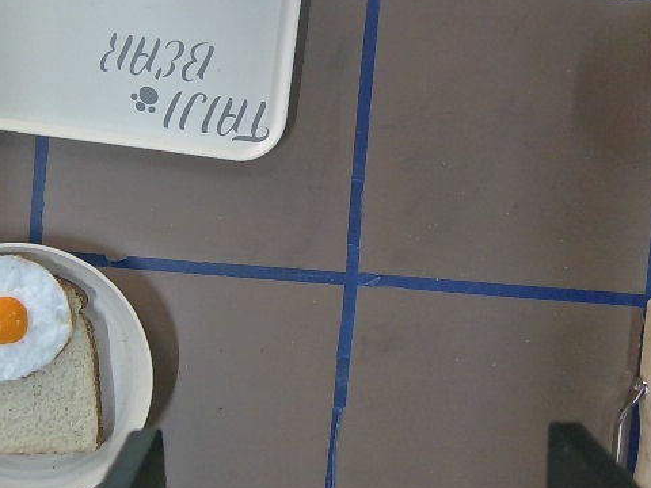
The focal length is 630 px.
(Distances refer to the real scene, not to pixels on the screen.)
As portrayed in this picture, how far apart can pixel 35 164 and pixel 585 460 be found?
17.76 inches

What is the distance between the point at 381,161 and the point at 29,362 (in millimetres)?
302

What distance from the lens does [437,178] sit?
487 mm

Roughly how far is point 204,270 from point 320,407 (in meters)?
0.141

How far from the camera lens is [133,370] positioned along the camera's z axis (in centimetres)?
47.8

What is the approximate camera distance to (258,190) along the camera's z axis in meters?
0.482

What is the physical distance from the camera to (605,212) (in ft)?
1.624

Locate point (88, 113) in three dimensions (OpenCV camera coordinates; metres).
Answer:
(-0.180, -0.100, 0.469)

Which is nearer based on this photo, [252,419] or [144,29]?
[144,29]

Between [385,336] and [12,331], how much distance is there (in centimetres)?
27.7

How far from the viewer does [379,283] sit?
0.493m

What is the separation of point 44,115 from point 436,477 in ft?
1.363

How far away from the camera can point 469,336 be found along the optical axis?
500 millimetres

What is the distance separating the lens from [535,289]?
49.8 cm

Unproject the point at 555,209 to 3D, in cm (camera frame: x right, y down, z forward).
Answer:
(17.9, -2.7, 49.3)

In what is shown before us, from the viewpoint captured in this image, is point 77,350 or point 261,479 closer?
point 77,350

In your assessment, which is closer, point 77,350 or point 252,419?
point 77,350

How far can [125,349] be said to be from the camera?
0.481 meters

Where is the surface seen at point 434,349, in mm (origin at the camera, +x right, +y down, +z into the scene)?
(85, 82, 500)

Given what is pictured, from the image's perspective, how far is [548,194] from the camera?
0.492 metres

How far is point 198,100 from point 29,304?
0.195 m
